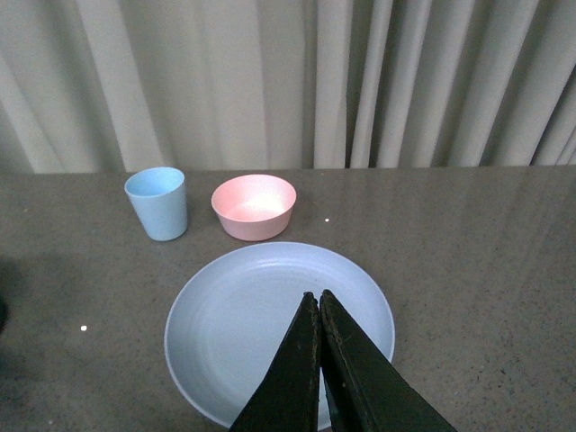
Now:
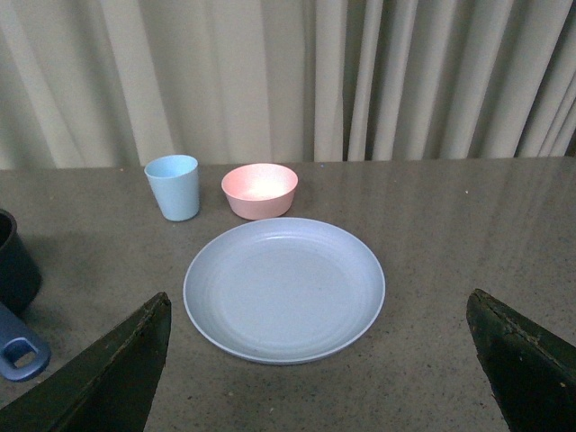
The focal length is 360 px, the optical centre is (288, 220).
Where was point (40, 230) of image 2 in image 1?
[11, 251]
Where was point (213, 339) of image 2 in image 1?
[197, 401]
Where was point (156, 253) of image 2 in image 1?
[137, 280]
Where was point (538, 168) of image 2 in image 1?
[555, 178]
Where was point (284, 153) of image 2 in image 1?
[282, 158]
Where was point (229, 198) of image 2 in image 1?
[220, 217]
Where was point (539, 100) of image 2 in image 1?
[561, 105]
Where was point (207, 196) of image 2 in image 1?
[196, 210]
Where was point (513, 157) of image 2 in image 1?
[529, 165]
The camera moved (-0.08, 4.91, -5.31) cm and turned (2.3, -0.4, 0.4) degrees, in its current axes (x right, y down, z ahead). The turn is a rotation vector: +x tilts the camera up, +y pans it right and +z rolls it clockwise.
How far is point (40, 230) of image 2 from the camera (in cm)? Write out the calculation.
Same point in image 1: (11, 251)
Lens distortion: small
With the camera's turn undone = (11, 251) rotated by (-2.3, 0.4, -0.4) degrees = (14, 267)
Shift in y = 267 - 230 = 37 px
Pixels from centre = 267 - 220 = 47 px
Depth = (focal length * move down - pixels from centre * move ahead) / shift = (360 * 4.91 - 47 * (-5.31)) / 37 = (1767.6 - (-249.57)) / 37 = 2017.17 / 37 = 54.5 cm
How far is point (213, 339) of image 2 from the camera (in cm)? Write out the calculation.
Same point in image 1: (197, 401)
Lens distortion: small
With the camera's turn undone = (197, 401) rotated by (-2.3, 0.4, -0.4) degrees = (199, 420)
Shift in y = 420 - 339 = 81 px
Pixels from centre = 420 - 220 = 200 px
Depth = (focal length * move down - pixels from centre * move ahead) / shift = (360 * 4.91 - 200 * (-5.31)) / 81 = (1767.6 - (-1062)) / 81 = 2829.6 / 81 = 34.9 cm
